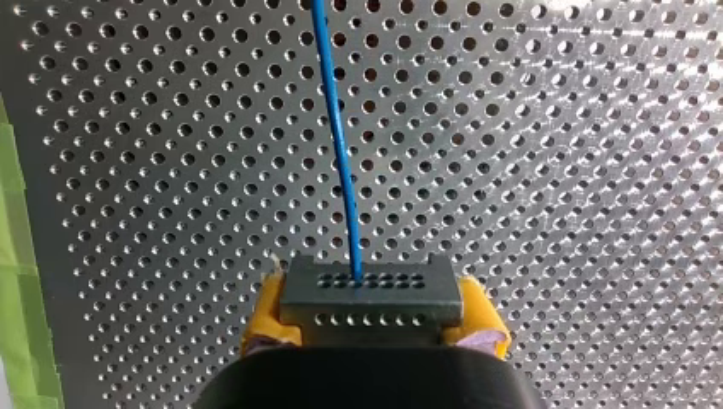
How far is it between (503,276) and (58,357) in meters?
0.359

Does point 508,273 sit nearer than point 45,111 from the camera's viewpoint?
No

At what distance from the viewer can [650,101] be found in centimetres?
33.5

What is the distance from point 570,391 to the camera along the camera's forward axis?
17.25 inches

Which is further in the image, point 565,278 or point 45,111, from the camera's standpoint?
point 565,278

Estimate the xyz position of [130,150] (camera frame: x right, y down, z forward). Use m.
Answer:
(-0.155, -0.045, 0.343)

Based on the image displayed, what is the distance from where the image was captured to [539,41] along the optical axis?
12.52 inches

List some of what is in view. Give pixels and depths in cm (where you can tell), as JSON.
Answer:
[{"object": "blue cable", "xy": [335, 128]}, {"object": "perforated counter", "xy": [555, 171], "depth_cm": 35.4}, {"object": "dark multi-hole connector", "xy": [372, 282]}]

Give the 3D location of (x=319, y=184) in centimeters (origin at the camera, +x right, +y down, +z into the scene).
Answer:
(-3.0, -2.4, 35.5)

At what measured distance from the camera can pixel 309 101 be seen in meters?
0.335

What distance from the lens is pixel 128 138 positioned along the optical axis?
340mm

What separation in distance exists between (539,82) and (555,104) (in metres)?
0.019

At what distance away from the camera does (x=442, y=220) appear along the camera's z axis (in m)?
0.369

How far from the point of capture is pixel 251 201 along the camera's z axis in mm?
360

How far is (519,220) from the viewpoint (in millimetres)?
370

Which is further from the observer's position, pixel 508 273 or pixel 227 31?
pixel 508 273

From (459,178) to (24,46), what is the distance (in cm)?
28.7

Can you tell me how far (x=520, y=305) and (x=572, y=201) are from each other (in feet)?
0.300
